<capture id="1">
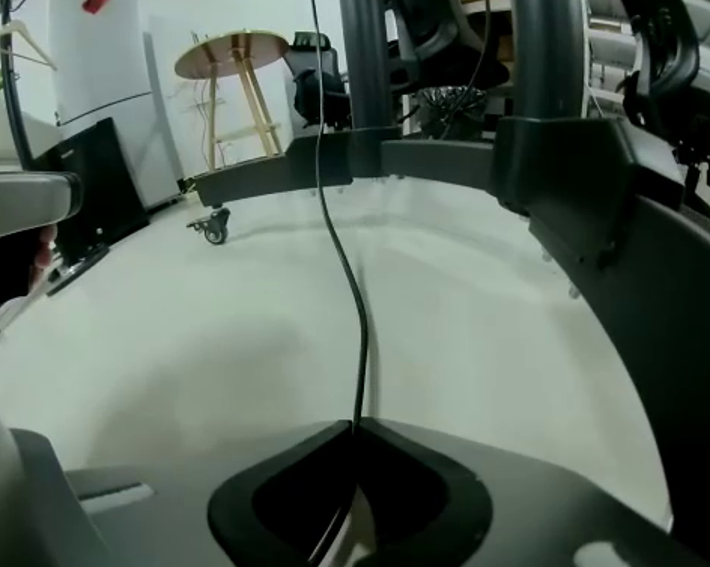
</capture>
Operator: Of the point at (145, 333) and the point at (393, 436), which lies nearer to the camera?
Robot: point at (393, 436)
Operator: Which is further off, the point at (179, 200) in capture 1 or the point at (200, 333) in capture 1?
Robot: point at (179, 200) in capture 1
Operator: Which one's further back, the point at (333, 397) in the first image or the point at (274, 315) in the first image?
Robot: point at (274, 315) in the first image
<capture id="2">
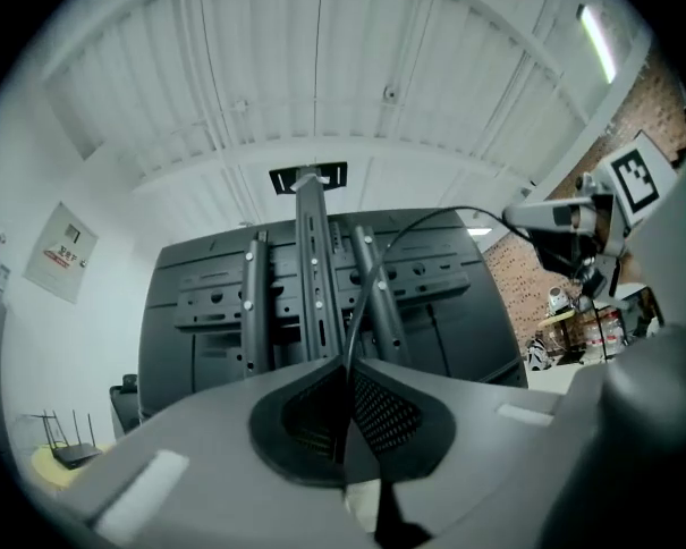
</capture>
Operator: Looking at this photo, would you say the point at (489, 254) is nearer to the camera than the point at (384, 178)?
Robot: no
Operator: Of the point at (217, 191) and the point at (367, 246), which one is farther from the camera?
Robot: point at (217, 191)
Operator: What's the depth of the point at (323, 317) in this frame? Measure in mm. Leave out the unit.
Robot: 291
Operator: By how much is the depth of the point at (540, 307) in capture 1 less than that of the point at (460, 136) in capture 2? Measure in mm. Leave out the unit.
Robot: 1151
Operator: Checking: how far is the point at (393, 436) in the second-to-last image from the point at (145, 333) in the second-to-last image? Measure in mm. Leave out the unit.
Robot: 283
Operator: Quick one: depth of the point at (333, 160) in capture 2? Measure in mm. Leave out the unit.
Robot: 1506
